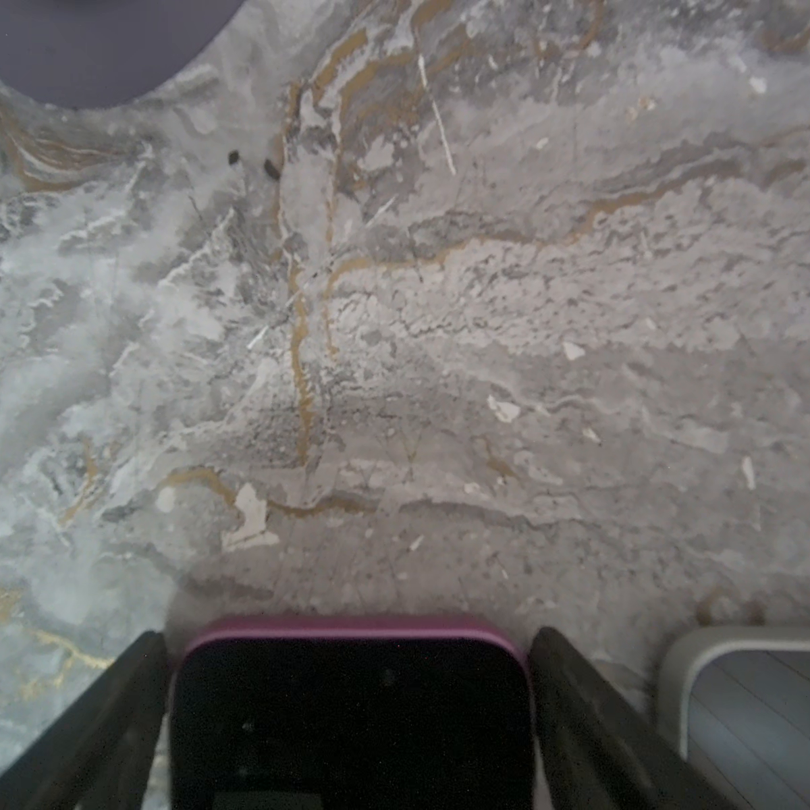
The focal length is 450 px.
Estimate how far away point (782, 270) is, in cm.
9.9
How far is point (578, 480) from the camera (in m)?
0.098
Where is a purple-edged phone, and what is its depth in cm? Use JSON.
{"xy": [320, 713], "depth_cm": 8.7}
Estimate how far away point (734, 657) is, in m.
0.087
